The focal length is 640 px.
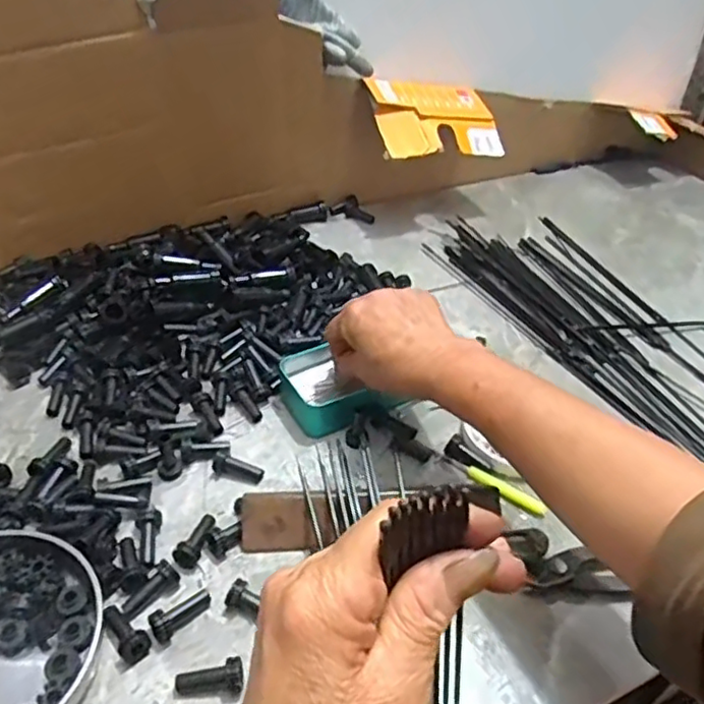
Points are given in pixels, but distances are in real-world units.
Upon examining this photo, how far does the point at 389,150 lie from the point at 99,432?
0.443 m

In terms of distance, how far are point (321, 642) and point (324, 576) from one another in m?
0.020

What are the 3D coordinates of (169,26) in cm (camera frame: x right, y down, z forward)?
(-17.3, -30.7, 60.9)

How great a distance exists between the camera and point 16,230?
2.264 feet

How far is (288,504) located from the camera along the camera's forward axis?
0.442 meters

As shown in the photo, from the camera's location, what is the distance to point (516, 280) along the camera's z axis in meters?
0.713

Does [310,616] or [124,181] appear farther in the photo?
[124,181]

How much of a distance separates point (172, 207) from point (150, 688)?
0.531m

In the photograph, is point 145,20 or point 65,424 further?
point 145,20

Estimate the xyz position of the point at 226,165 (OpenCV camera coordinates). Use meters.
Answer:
(-0.144, -0.214, 0.740)

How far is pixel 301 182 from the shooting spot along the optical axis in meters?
0.799

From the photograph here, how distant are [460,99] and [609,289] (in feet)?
0.987

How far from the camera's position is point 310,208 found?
0.798m

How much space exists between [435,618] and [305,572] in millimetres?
47

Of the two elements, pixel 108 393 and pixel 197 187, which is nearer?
pixel 108 393

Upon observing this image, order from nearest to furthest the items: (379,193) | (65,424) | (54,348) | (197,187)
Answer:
1. (65,424)
2. (54,348)
3. (197,187)
4. (379,193)

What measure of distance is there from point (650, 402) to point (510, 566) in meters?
0.392

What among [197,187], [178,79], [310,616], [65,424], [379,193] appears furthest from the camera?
[379,193]

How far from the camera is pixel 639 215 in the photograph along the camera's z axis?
2.789 ft

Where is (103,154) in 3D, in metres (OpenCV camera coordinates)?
(-0.264, -0.210, 0.682)

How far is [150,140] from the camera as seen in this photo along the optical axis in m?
0.690

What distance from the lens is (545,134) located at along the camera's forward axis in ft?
3.216

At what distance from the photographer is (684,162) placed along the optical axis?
0.952 metres
